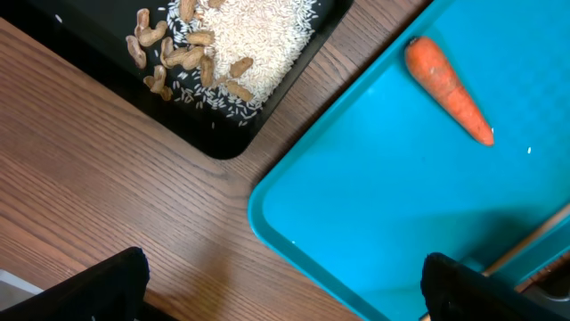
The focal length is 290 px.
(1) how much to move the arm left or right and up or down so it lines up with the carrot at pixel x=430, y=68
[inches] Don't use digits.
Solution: right five inches / up one inch
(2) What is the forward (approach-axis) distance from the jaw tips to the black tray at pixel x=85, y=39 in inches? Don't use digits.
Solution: eight inches
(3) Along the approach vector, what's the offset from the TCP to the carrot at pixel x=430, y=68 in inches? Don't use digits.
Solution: seven inches
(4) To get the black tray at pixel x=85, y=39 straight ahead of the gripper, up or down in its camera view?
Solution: up
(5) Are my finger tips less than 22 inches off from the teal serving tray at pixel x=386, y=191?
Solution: yep
